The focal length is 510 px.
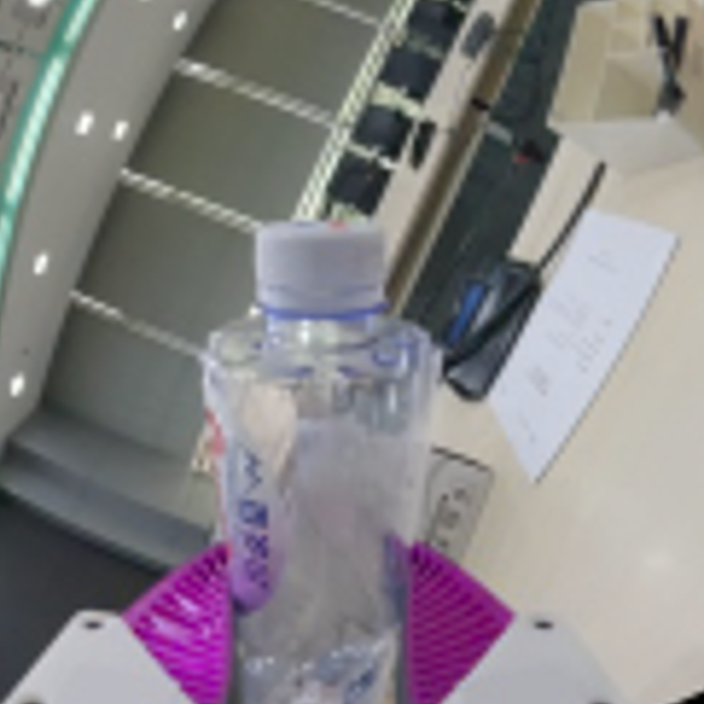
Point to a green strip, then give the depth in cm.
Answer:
(32,136), 272.8 cm

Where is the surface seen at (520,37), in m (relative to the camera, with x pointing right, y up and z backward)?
(0.641, 1.152, -1.537)

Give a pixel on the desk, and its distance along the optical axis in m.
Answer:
[672, 194], 0.434 m

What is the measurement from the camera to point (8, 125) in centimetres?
238.5

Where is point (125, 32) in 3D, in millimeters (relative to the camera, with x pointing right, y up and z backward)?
(-1748, 2527, -3111)

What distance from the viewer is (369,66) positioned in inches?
198.35

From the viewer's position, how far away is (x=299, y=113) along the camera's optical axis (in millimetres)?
5005

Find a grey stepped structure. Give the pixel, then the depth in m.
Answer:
[282,78], 4.919 m

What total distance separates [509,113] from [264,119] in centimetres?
369.6

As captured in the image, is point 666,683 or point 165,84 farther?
point 165,84

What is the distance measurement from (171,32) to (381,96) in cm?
235.6

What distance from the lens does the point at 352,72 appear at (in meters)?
5.03

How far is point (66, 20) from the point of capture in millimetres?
2358

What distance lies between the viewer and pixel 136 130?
4601 millimetres

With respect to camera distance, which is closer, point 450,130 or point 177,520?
point 450,130

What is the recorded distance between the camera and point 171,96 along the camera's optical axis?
15.550 ft

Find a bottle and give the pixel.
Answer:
(311, 485)

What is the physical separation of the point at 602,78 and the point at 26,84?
3.27 metres

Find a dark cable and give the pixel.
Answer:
(567, 224)

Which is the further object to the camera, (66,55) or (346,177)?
(346,177)

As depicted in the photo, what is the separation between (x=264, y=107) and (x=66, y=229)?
7.997ft

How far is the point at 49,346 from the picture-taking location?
4.65 meters
